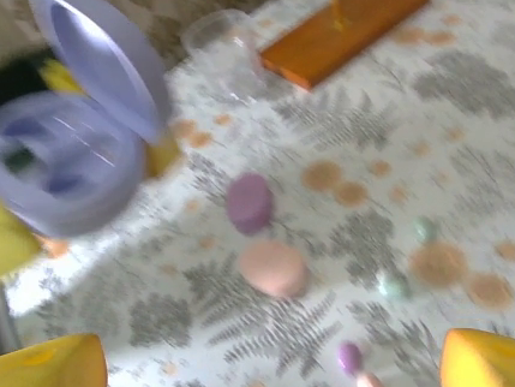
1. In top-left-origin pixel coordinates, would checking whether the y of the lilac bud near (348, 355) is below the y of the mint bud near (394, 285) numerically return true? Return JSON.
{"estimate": "no"}
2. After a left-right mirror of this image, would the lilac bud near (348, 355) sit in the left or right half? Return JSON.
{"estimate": "left"}
